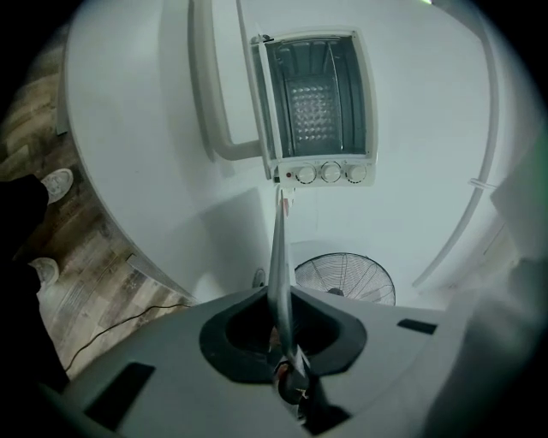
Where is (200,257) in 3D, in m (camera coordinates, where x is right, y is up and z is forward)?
(-0.073, -0.035, 0.115)

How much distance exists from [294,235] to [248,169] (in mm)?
668

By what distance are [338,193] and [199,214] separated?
647 millimetres

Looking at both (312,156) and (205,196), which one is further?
(312,156)

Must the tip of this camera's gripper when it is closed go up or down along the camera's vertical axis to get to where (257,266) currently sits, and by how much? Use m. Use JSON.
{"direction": "down", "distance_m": 0.032}

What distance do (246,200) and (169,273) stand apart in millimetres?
153

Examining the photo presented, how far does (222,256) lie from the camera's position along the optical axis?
14.7cm

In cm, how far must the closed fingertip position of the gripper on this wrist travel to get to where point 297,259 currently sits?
91.3

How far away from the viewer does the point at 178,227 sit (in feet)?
0.303

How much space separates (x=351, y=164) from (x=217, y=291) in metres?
0.358

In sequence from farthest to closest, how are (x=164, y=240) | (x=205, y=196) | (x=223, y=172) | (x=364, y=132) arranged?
1. (x=364, y=132)
2. (x=223, y=172)
3. (x=205, y=196)
4. (x=164, y=240)

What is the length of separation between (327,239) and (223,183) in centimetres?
78.8

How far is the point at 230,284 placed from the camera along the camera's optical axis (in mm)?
159

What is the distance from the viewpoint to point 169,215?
84mm

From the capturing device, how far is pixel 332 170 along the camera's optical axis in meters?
0.281

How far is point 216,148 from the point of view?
11.1 centimetres

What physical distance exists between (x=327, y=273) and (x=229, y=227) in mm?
734

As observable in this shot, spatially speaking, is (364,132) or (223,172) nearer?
(223,172)

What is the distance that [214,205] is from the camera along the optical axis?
0.136m

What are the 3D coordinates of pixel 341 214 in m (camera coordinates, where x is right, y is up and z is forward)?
(0.366, 0.043, 0.678)

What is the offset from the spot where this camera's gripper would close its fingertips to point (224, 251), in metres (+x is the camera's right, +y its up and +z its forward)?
(-0.071, 0.016, 0.042)

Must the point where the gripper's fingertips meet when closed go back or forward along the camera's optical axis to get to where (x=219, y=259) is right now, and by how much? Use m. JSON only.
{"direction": "forward", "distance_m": 0.032}

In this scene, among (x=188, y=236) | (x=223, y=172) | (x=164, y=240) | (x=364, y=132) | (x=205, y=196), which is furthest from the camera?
(x=364, y=132)

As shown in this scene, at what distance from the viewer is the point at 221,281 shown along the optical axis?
142mm

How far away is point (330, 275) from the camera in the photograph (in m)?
0.719

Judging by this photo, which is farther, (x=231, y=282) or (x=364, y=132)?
(x=364, y=132)

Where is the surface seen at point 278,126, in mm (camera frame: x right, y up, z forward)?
(8, 255, 298)
